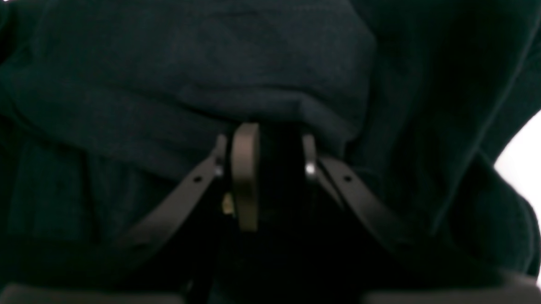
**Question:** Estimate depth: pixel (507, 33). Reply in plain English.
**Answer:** The depth of pixel (507, 33) is 92 mm.

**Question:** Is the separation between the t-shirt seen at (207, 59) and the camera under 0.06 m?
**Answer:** No.

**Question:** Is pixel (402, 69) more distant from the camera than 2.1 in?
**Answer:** Yes.

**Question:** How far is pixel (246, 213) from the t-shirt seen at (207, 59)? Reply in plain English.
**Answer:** The real-world distance between pixel (246, 213) and the t-shirt seen at (207, 59) is approximately 72 mm.

